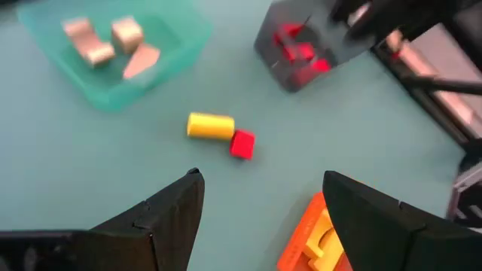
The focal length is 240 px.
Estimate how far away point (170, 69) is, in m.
0.34
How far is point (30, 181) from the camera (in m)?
0.26
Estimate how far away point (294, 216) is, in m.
0.36
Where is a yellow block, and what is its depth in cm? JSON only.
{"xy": [208, 126], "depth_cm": 32.5}
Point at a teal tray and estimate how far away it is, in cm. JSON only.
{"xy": [176, 27], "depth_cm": 38.1}
